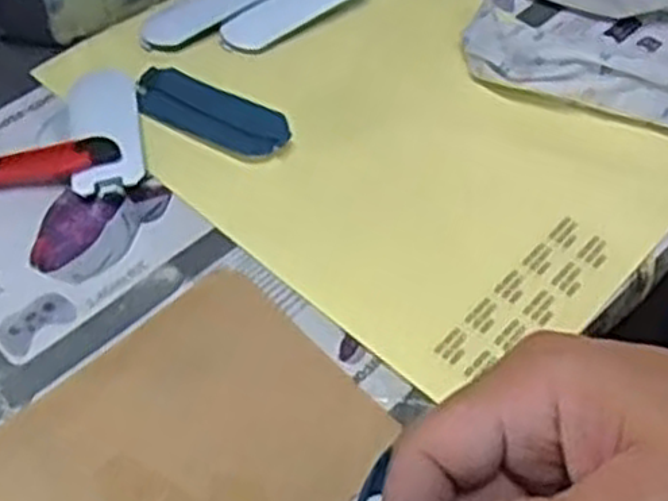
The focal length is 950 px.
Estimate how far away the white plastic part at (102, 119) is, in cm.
44.6
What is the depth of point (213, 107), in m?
0.459
